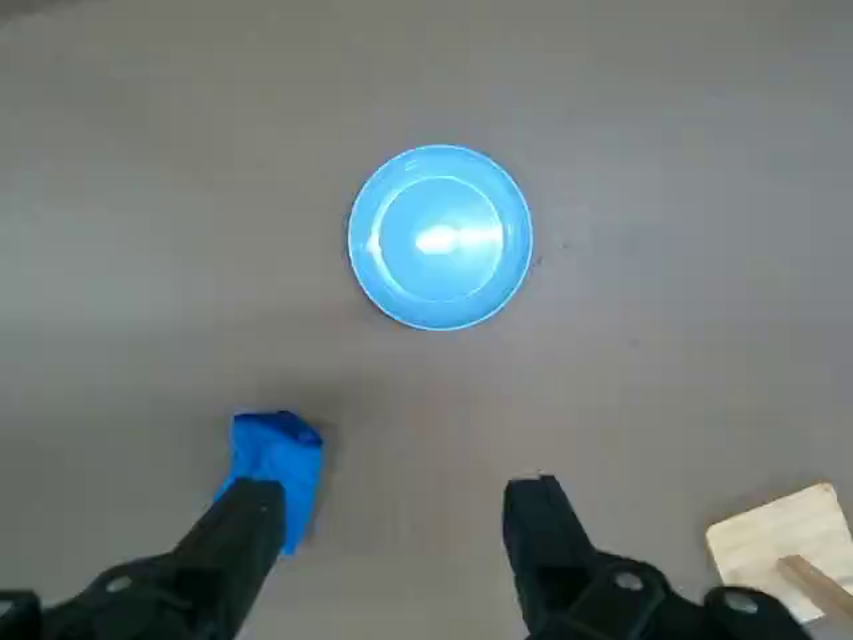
Find the true width of the light-blue plastic plate.
A. 32.1 centimeters B. 52.3 centimeters C. 19.7 centimeters
-> C.
So how far is the blue cloth seen at column 273, row 446 from the light-blue plastic plate seen at column 440, row 239?
A. 28.9 centimeters B. 42.1 centimeters
-> A.
depth from camera for the light-blue plastic plate
A. 57.1 centimeters B. 21.9 centimeters C. 35.4 centimeters
-> A.
